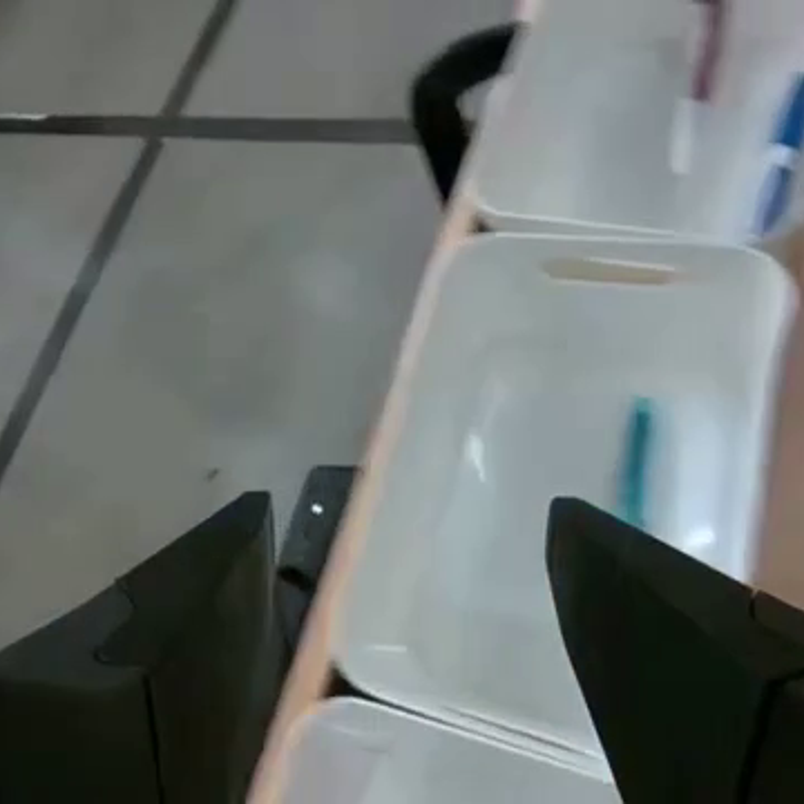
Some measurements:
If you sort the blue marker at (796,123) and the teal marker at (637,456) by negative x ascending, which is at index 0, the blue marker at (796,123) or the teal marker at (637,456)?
the blue marker

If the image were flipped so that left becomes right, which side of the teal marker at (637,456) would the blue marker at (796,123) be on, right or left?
left

